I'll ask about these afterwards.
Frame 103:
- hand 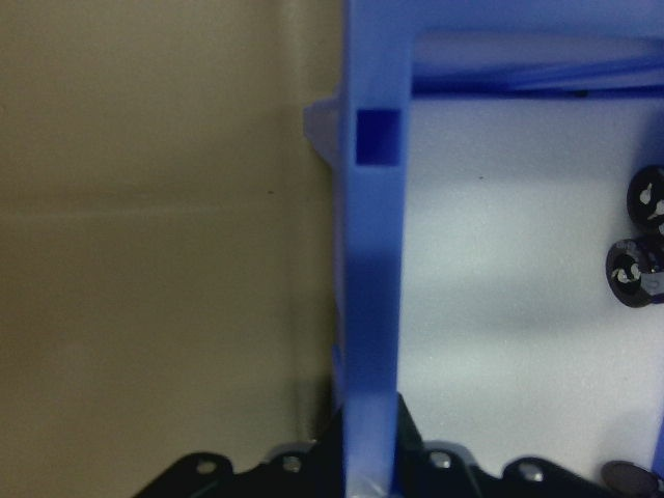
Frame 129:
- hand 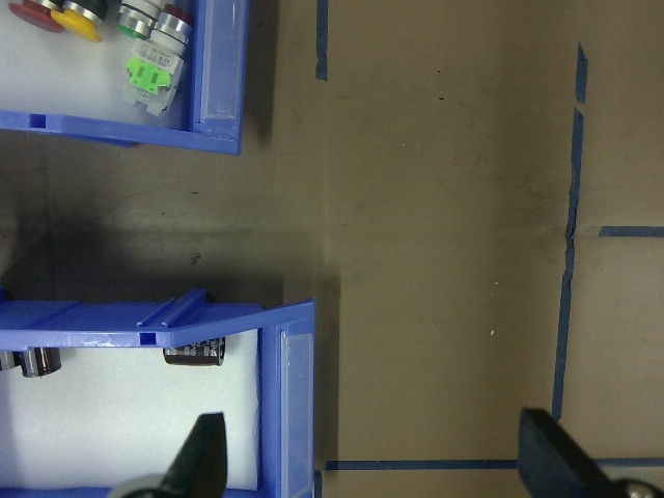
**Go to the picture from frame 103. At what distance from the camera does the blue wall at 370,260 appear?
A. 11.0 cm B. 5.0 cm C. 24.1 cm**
A

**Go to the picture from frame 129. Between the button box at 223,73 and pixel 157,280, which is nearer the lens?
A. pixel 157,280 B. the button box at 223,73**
B

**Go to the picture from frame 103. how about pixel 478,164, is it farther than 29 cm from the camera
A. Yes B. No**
B

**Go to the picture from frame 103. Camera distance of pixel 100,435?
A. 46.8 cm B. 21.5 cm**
B

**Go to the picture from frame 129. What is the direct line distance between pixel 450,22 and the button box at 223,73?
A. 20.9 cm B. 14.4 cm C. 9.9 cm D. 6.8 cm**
A

